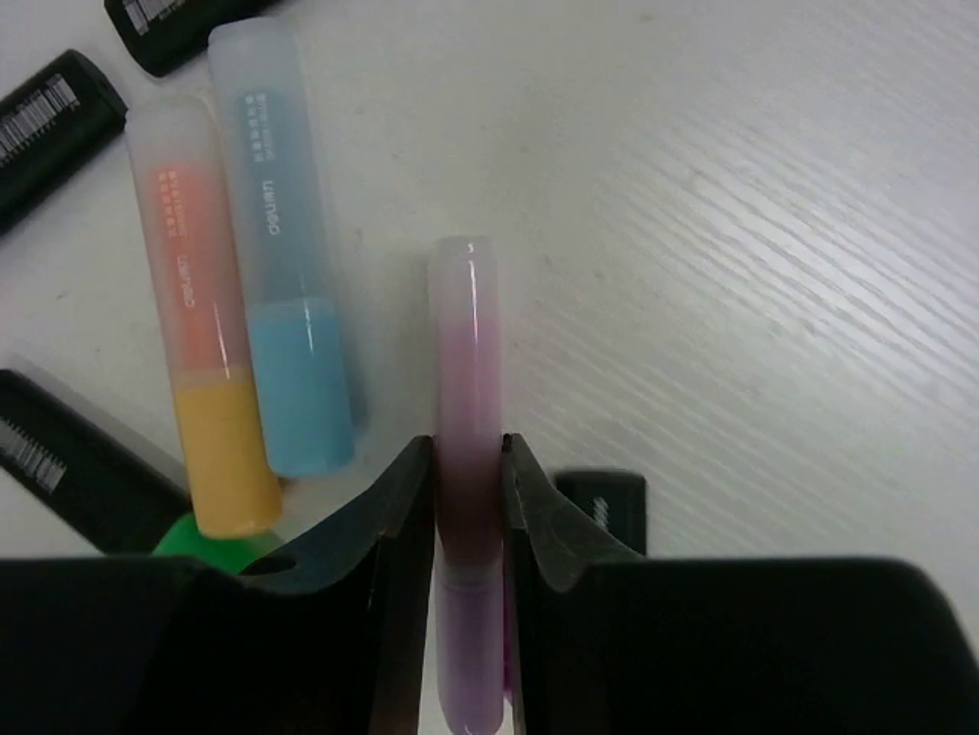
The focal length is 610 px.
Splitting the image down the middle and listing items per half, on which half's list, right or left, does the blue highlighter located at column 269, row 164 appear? left
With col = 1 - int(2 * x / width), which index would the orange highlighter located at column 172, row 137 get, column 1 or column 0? column 1
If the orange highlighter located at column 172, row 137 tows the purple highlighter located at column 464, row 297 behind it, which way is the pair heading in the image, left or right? left
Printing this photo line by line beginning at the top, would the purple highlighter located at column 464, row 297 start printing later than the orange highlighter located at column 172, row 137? yes
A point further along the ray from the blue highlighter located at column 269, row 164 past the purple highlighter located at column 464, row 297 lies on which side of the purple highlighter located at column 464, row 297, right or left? right
